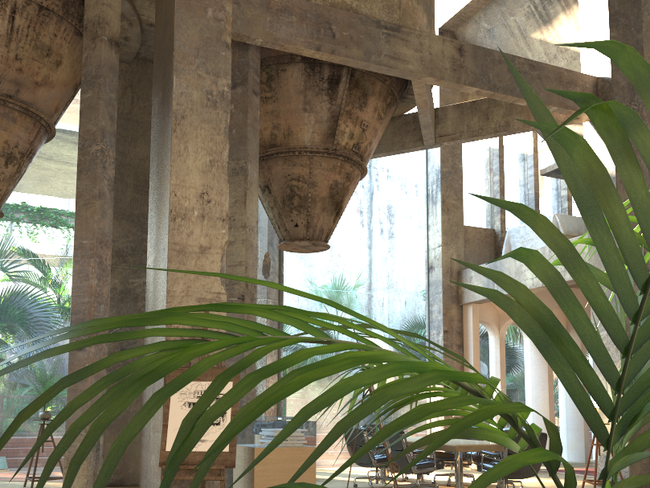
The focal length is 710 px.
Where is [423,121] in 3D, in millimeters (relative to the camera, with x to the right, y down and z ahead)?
(1556, -1920, 11567)

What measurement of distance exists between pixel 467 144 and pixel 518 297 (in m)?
64.0

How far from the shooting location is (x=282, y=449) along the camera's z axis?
7570 mm

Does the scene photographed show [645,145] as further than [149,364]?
No

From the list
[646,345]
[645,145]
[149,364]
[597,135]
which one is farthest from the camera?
[597,135]

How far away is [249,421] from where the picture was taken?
41 centimetres

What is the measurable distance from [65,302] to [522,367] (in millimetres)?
37637

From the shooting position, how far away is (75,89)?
393 inches

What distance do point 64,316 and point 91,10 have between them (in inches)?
1513

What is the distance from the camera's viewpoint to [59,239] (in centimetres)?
5685

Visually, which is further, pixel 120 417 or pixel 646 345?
pixel 120 417

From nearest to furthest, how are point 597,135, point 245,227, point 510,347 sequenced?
point 245,227 < point 597,135 < point 510,347

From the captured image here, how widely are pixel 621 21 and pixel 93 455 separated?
1006cm

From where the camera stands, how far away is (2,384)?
37.3m

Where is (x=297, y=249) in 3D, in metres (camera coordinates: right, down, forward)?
(-0.44, 0.10, 11.30)

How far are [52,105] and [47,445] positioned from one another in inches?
1260

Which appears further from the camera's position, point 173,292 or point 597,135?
point 597,135

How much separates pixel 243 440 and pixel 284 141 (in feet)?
136

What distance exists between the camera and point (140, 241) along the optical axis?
1056 centimetres

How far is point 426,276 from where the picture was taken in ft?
167

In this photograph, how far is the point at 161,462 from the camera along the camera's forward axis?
618 centimetres

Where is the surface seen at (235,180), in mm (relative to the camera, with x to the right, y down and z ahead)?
(-1165, -809, 9267)

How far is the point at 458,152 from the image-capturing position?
614 inches
